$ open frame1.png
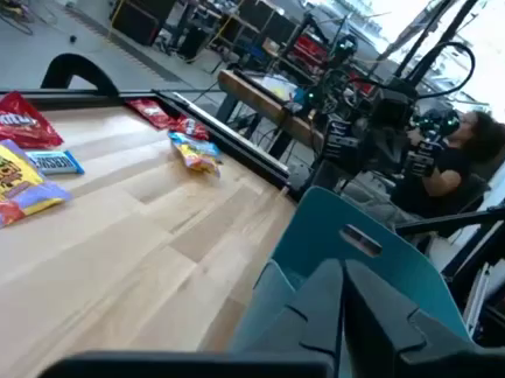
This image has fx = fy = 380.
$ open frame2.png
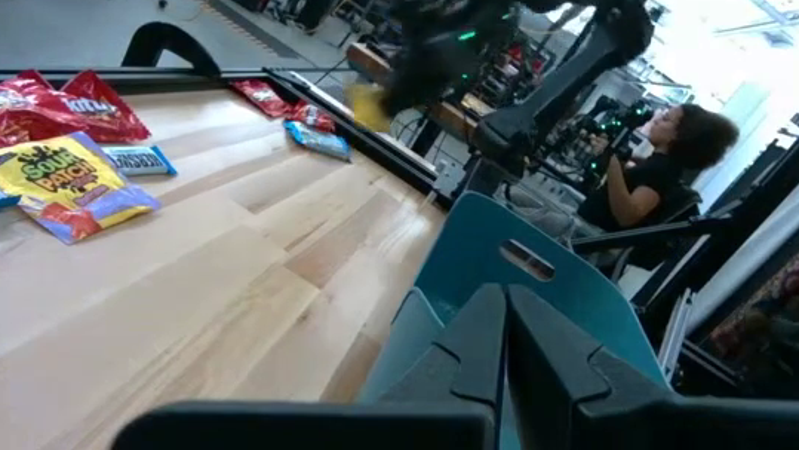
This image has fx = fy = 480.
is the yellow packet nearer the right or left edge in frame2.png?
left
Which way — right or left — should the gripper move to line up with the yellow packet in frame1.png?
left
